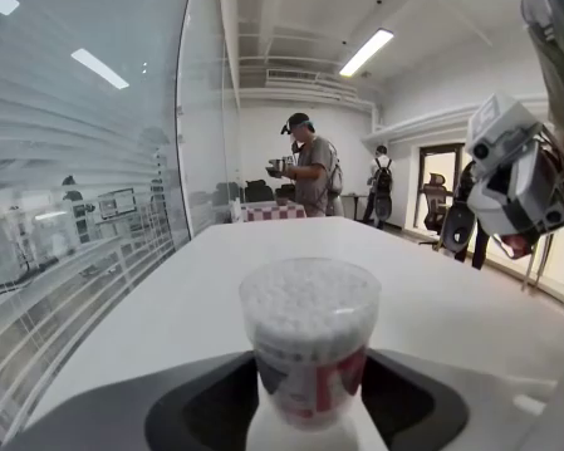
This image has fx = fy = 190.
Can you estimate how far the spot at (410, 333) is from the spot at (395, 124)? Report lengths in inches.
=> 148.9 inches
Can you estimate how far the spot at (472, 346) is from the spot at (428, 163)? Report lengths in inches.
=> 160.4 inches
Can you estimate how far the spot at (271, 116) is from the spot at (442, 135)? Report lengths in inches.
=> 120.3 inches
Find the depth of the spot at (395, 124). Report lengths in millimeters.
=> 2864 millimeters
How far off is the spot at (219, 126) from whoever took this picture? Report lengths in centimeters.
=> 140.0 centimeters
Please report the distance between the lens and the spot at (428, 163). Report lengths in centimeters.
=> 297.6 centimeters
